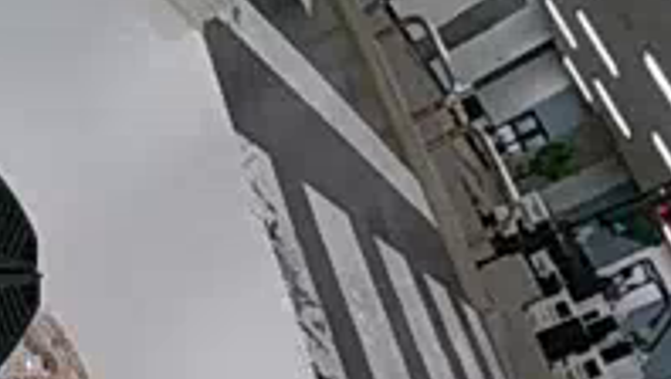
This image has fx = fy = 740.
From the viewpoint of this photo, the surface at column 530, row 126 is 1482.0 cm away.
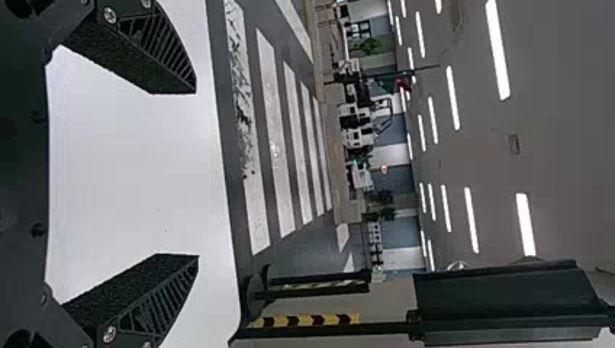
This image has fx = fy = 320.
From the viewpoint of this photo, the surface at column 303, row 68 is 559.9 cm away.
